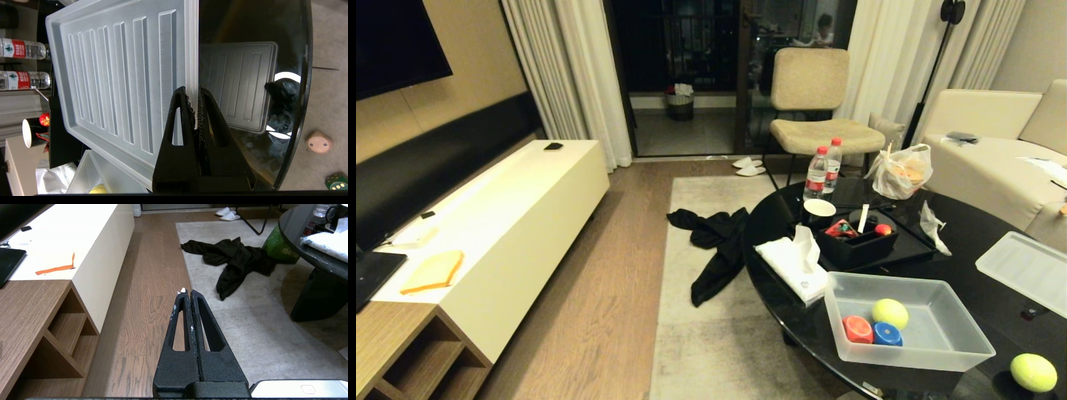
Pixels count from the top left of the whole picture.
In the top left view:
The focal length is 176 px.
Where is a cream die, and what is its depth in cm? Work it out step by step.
Position in the image: (318, 142)
Edges: (313, 151), (324, 133)
Size in pixels = sqrt((324 - 313)^2 + (151 - 133)^2) = 21 px
Real size: about 5.8 cm
Distance from the camera = focal length * real size / size in pixels = 176 * 5.8 / 21 = 48.6 cm
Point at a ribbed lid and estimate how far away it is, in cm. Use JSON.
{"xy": [114, 78], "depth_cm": 22.1}
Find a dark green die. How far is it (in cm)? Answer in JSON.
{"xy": [337, 181], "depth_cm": 47.2}
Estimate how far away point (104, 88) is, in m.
0.237
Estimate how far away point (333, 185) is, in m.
0.481
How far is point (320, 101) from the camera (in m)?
0.481
